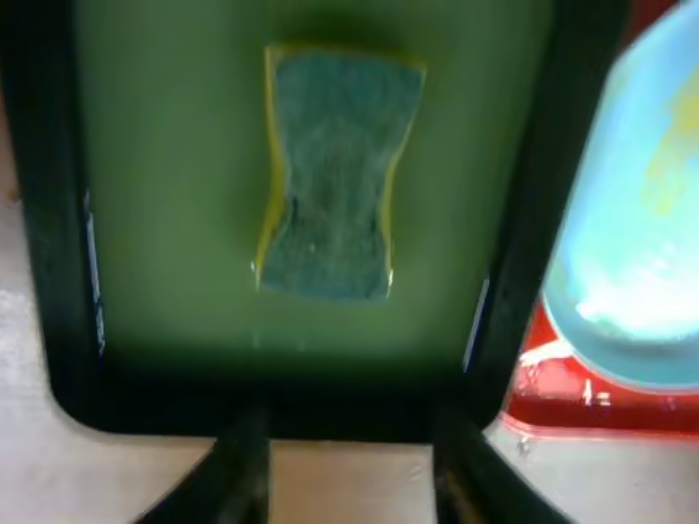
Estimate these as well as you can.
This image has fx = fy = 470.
Does pixel (401, 111) lie beyond 3.4 inches of the camera? -> Yes
Depth of pixel (647, 182) from the viewer? Reply in plain English. -> Its depth is about 8.2 inches.
What distance separates the sponge located at (332, 175) from the camera? Reply in plain English. -> It's 6.7 inches away.
Pixel (150, 275) — depth? Reply in plain English. -> I'd estimate 8.0 inches.
Is pixel (511, 29) in front of pixel (523, 483), as seen from the camera? -> No
